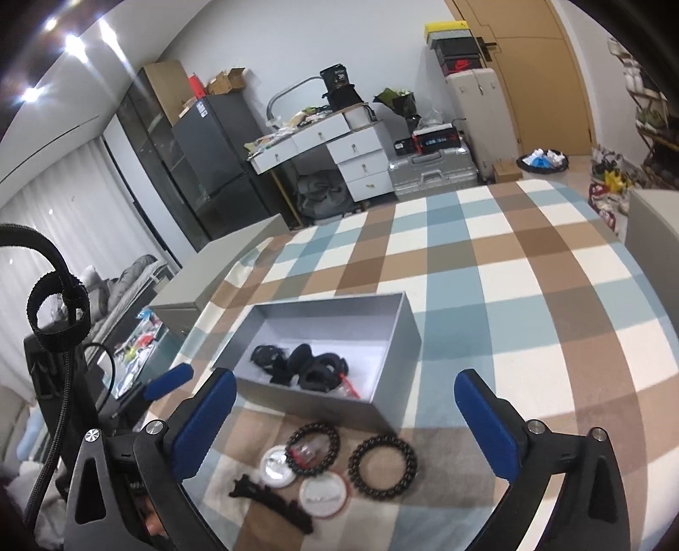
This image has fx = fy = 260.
Input: How far is it from point (268,279) over to point (334,102)?
A: 147.1 cm B: 288.2 cm C: 75.1 cm D: 38.3 cm
Output: A
Input: Estimate the distance from the camera to point (334,102).
A: 195.6 cm B: 134.6 cm
Output: B
Input: Estimate the camera's range to point (268,279).
A: 107.2 cm B: 23.3 cm C: 230.0 cm D: 49.9 cm
Output: D
Input: whats closer to the camera point (212,154) or point (240,488)
A: point (240,488) B: point (212,154)
Output: A
Input: What's the z-distance of point (465,340) from the camera?
A: 21.9 cm B: 37.2 cm
Output: A
Input: Give me the range from the camera to point (348,291).
A: 35.4 cm B: 10.2 cm C: 15.5 cm D: 23.4 cm
Output: A
